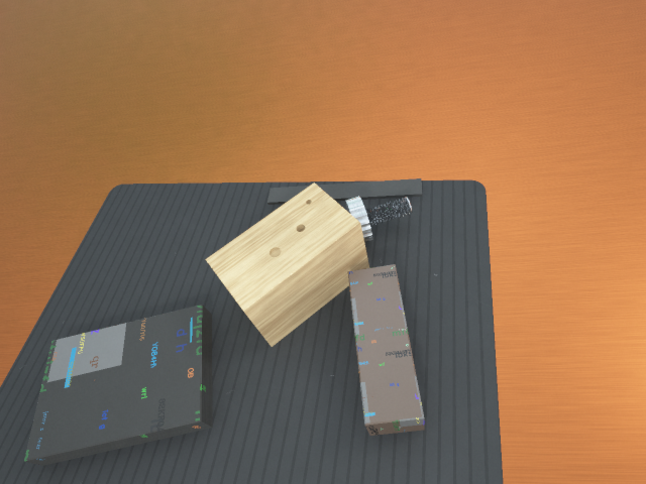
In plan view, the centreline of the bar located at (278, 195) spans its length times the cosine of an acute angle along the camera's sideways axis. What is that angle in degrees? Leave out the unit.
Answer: 5
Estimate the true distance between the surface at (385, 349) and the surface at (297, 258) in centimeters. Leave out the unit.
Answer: 8.3
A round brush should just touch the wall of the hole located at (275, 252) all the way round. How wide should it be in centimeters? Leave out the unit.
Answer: 0.8
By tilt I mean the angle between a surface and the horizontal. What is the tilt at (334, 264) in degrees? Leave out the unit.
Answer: 90
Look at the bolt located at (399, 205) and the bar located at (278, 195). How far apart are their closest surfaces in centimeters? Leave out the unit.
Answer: 2.1
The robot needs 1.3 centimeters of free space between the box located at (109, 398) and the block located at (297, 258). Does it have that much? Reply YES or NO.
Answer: YES
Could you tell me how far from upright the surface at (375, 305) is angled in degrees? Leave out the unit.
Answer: 90
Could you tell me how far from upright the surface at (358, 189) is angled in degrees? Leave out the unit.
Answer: 90
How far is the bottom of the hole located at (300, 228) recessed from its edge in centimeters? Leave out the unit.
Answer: 0.5
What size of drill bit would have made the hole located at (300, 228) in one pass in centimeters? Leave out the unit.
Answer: 0.7
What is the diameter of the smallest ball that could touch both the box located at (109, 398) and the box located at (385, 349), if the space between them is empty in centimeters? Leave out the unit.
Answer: 10.9
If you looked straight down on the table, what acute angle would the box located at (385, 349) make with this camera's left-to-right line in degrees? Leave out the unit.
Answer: 86
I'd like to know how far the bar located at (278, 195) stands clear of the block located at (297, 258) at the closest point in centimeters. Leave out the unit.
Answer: 3.4
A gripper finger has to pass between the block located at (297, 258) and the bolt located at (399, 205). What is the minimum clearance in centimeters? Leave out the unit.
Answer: 0.5
